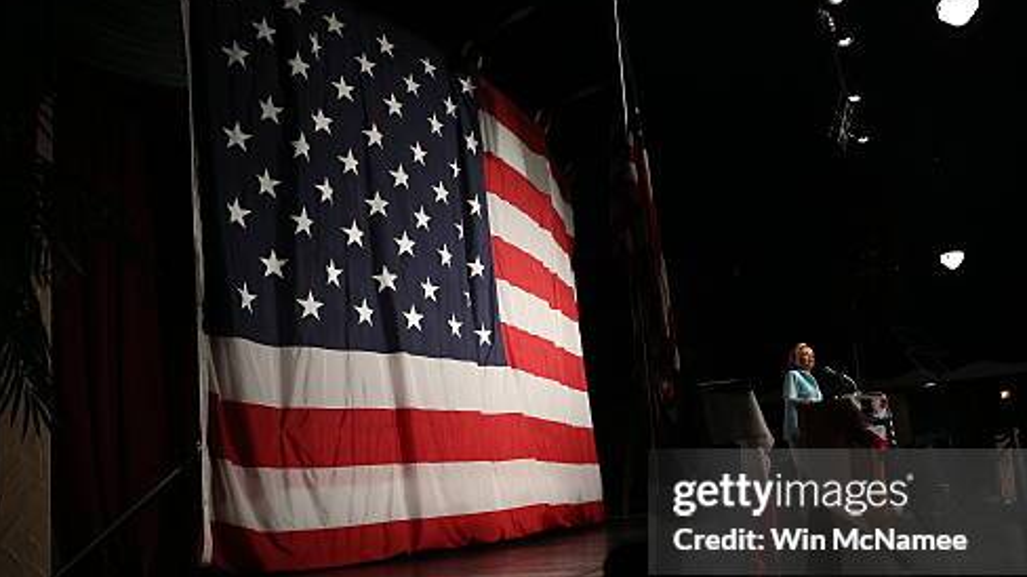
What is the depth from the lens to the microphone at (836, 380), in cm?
446.7
